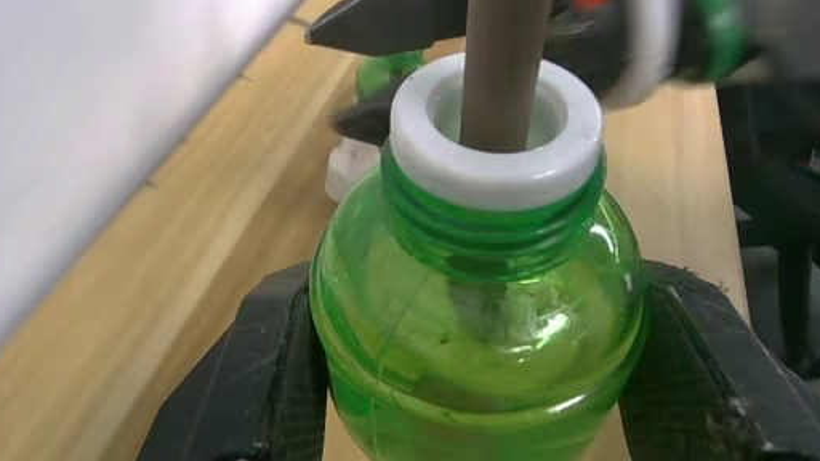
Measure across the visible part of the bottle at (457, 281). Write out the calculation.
Real size: about 4.0 cm
Opposite edges: (314, 318), (632, 237)
Apparent size = sqrt((632 - 314)^2 + (318 - 237)^2) = 328 px
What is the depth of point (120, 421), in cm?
21.7
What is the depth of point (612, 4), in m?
0.194
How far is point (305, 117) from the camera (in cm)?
34.3
